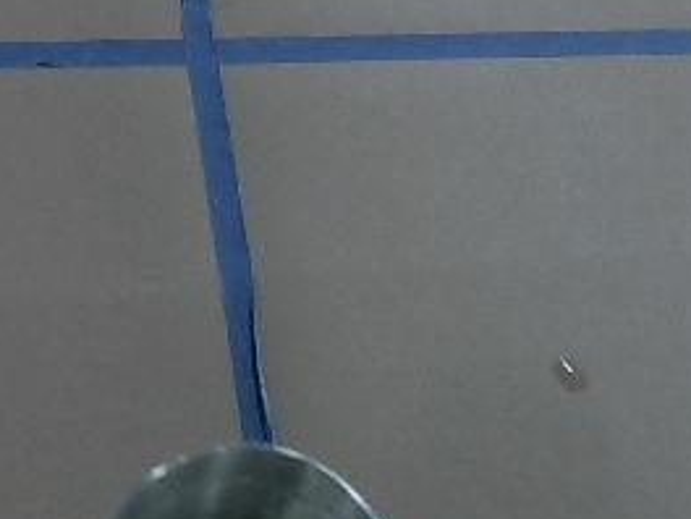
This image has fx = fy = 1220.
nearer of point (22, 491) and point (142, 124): point (22, 491)
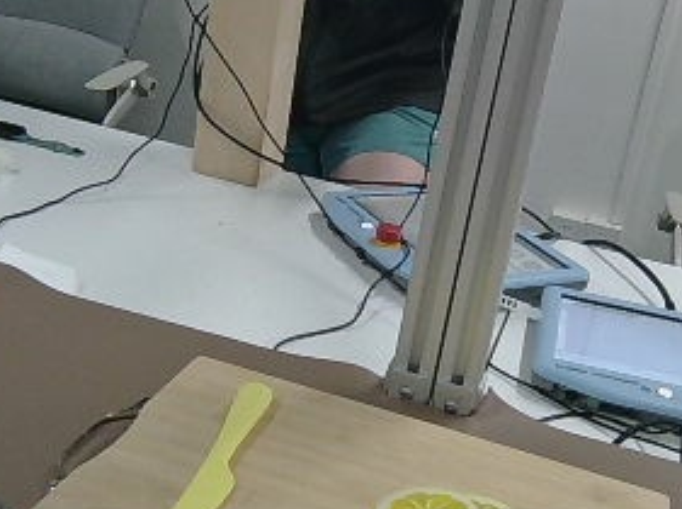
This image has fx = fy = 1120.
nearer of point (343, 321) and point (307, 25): point (343, 321)
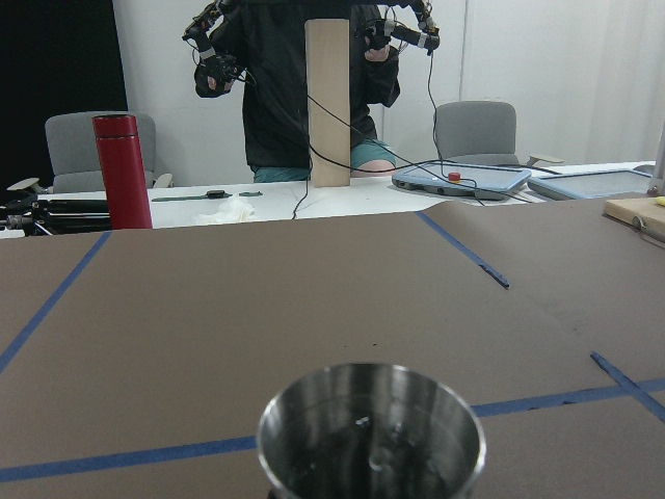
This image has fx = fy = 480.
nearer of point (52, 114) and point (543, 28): point (52, 114)
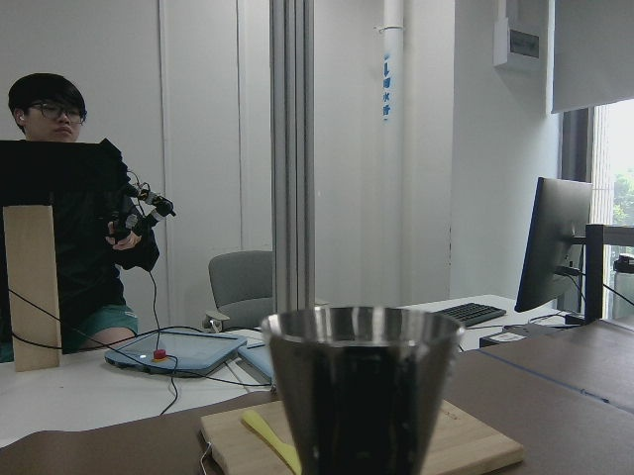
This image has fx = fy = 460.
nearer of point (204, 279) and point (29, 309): point (29, 309)
